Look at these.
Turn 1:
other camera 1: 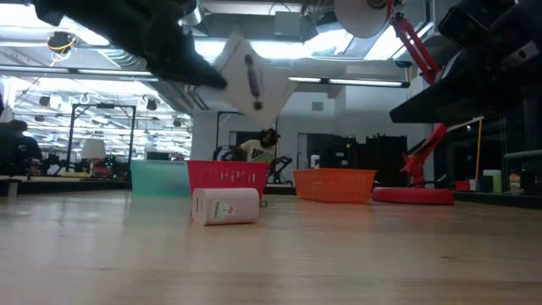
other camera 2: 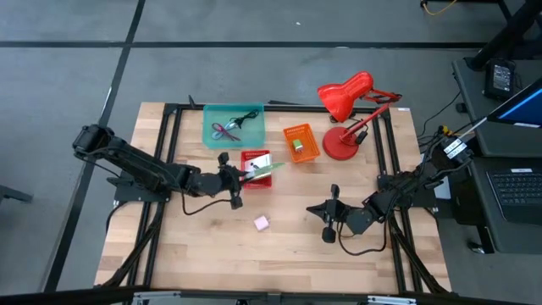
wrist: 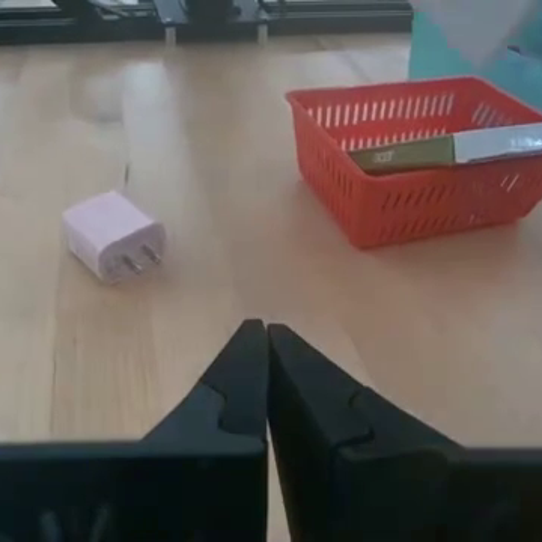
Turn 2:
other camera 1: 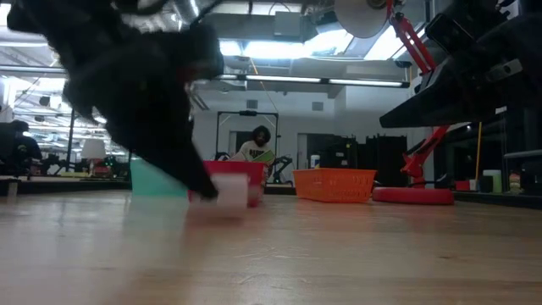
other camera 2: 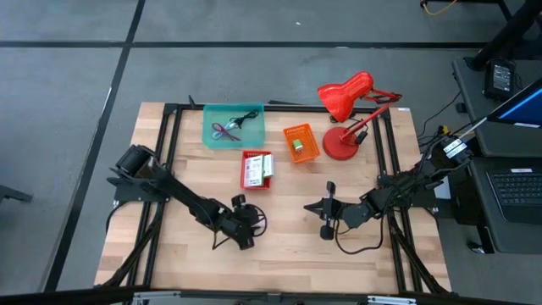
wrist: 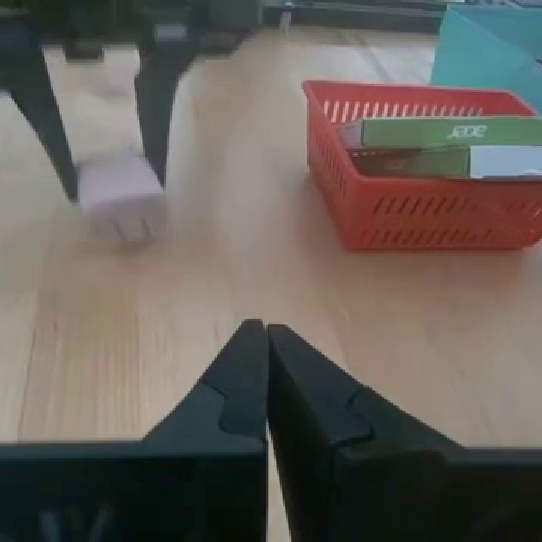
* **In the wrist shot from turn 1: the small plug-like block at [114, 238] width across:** 4.8 centimeters
